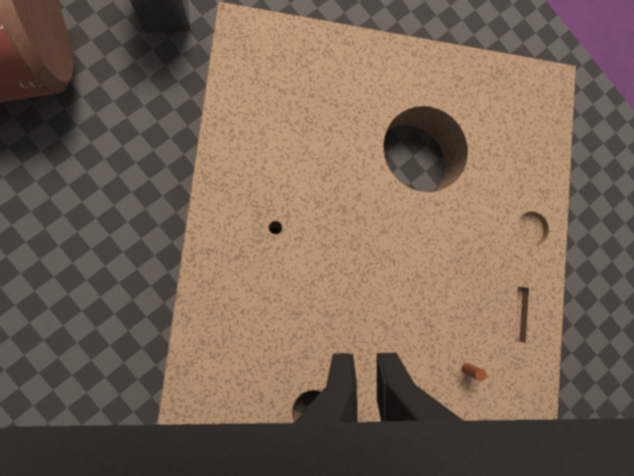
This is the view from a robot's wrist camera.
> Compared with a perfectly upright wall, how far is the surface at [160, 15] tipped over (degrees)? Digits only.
0
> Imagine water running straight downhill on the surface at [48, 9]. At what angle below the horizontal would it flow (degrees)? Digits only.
90
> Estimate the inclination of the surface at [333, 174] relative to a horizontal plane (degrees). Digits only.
0
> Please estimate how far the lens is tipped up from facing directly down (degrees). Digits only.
9
